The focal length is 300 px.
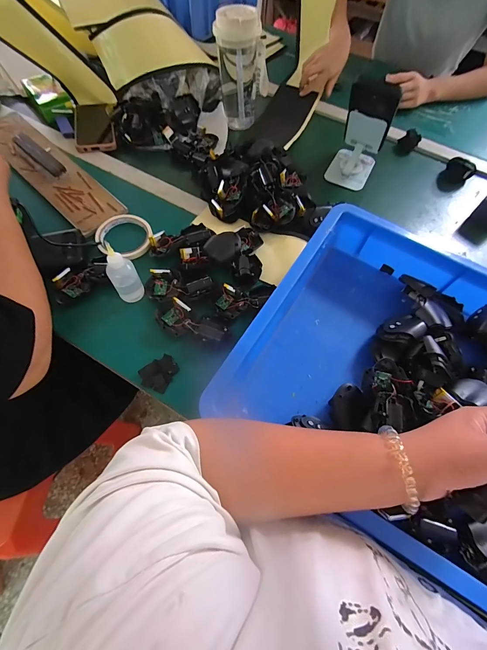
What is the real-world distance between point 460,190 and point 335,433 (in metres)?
0.667

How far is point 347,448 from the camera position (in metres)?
0.247

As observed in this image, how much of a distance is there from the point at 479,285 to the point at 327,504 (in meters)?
0.383

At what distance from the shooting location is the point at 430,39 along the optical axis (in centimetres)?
81.3

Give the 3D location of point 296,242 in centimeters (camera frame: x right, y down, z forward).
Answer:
(9.0, -13.9, 51.0)

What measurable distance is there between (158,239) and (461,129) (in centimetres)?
77.1

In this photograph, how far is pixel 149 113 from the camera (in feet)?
2.097

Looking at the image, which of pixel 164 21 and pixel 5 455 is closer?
pixel 5 455

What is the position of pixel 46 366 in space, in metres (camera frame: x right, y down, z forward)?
(-0.252, 0.053, 0.388)

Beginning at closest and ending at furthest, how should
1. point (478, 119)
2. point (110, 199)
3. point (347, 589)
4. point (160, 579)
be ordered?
point (160, 579), point (347, 589), point (110, 199), point (478, 119)

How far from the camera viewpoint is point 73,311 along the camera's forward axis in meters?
0.454

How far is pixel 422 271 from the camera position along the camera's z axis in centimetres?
45.9

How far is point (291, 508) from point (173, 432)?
0.112 metres

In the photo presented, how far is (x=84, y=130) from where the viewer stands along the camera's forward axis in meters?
0.713

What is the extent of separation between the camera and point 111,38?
0.629 metres

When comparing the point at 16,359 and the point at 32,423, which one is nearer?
the point at 16,359

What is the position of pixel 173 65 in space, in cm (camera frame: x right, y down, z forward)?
(-15.4, -56.6, 66.4)

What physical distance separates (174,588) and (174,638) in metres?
0.017

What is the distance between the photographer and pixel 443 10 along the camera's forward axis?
76.8cm

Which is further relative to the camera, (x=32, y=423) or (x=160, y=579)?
(x=32, y=423)

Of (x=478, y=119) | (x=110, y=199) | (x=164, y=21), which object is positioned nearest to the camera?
(x=110, y=199)

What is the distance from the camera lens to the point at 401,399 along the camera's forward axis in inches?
13.88

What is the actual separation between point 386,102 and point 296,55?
1.571 ft
